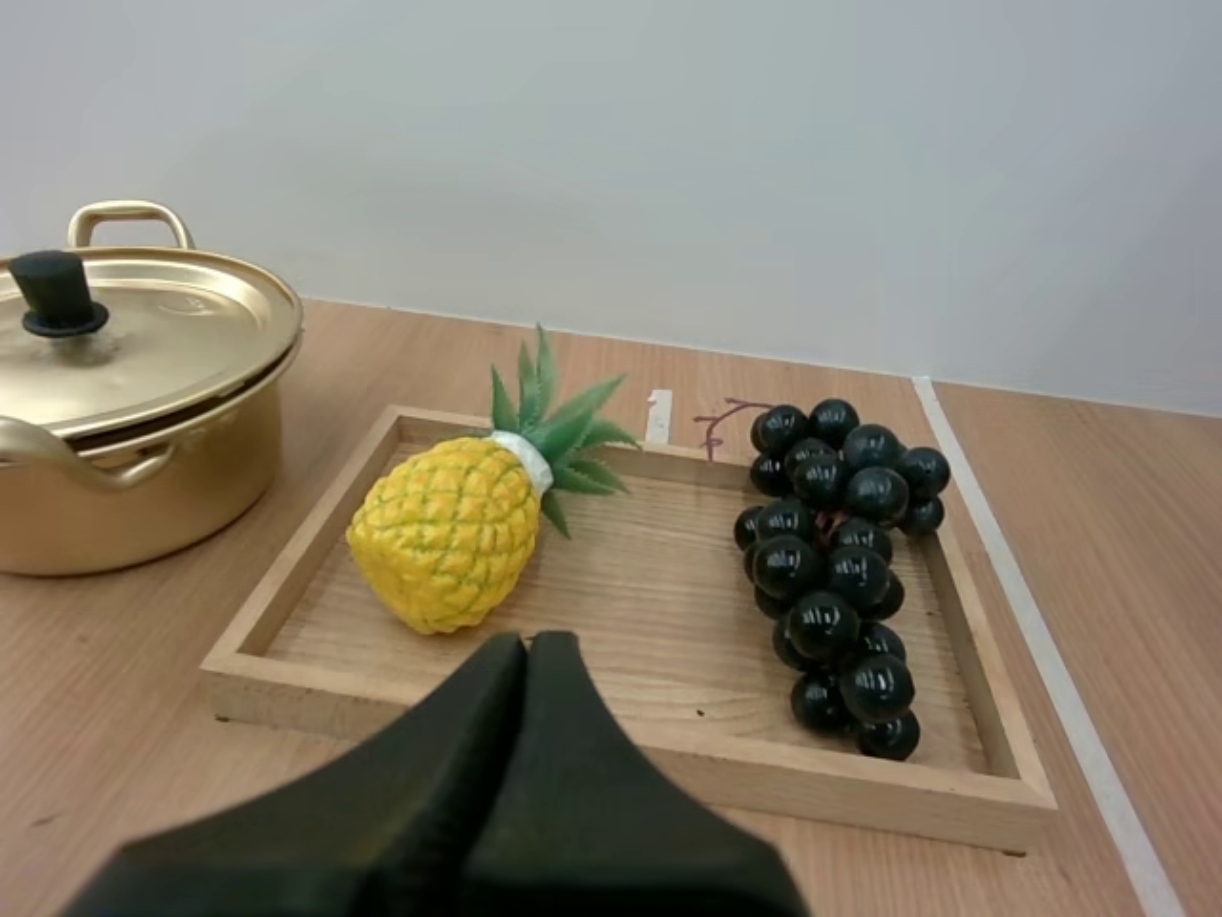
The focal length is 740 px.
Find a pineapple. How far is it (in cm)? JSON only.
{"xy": [443, 533], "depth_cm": 23.2}
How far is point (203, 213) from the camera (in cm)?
46.8
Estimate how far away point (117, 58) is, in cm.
41.7
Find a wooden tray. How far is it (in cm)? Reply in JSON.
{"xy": [652, 587], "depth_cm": 29.4}
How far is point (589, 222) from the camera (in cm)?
44.5
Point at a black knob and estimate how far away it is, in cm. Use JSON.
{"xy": [52, 285], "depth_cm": 26.9}
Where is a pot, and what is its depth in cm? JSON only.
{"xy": [146, 354], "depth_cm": 27.8}
